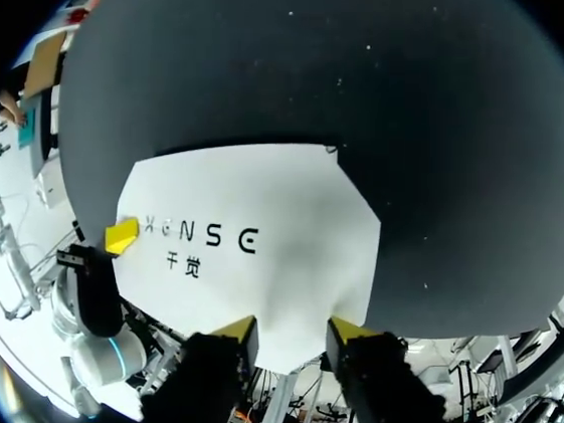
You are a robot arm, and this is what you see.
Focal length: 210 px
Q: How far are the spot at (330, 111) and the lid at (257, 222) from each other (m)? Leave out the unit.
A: 0.098
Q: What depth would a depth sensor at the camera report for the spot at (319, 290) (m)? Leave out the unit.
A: 0.119
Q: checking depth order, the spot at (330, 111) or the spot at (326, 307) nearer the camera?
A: spot at (326, 307)
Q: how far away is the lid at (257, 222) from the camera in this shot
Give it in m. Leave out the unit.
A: 0.134
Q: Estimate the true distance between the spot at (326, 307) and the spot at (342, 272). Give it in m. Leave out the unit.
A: 0.024
